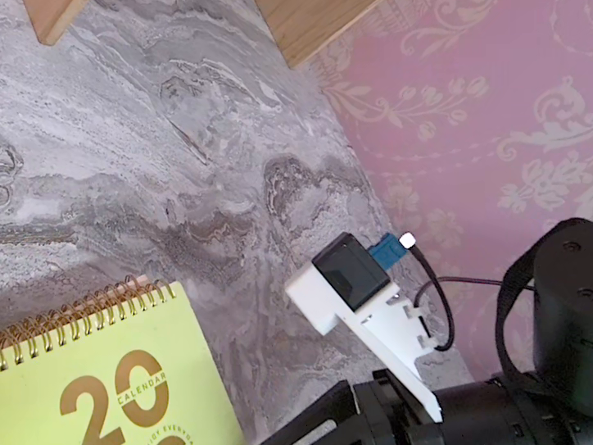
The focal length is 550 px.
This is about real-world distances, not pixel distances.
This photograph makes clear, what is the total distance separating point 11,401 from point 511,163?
680 millimetres

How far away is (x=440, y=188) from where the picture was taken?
0.813 m

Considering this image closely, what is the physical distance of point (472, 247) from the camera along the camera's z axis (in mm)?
806

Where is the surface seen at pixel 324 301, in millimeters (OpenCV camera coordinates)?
(11, 38, 300)

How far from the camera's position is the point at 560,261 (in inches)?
10.87

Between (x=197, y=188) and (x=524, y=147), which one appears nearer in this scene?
(x=197, y=188)

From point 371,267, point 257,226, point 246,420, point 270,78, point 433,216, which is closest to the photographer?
point 371,267

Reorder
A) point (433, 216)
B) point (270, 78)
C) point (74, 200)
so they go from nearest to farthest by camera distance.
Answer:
point (74, 200) → point (270, 78) → point (433, 216)

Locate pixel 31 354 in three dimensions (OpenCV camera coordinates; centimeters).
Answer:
(-12.0, 5.7, 23.1)

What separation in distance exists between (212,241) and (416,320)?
19.7 centimetres

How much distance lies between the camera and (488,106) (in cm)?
77.3

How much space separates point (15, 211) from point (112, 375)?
0.127m

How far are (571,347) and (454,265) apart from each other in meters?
0.560

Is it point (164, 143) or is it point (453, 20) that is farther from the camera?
point (453, 20)

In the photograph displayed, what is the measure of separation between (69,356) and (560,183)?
0.650m

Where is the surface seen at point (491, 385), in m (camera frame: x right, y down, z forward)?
(0.091, 0.076, 0.318)

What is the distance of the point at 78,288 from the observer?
335mm

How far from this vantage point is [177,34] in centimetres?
55.7

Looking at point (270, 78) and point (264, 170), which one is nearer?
point (264, 170)

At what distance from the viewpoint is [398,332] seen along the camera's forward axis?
31.1 centimetres

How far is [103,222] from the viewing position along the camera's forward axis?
375 mm

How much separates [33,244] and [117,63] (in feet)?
0.667

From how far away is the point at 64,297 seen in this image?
1.061 ft
